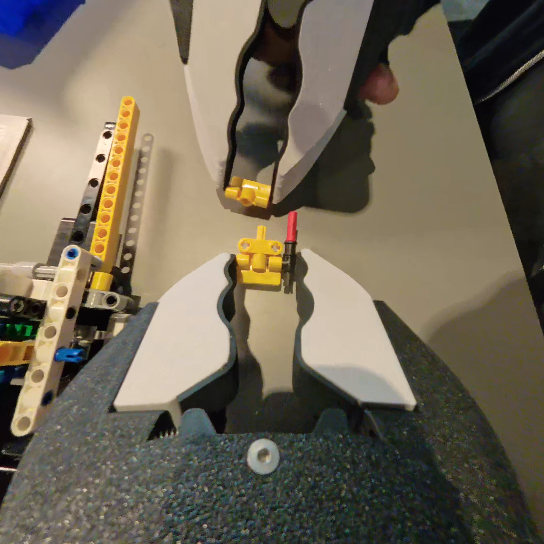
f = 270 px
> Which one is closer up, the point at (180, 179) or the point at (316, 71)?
The point at (316, 71).
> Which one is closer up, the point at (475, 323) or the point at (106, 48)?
The point at (475, 323).
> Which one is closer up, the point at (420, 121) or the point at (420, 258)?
The point at (420, 258).
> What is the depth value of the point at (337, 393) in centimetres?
About 6 centimeters.
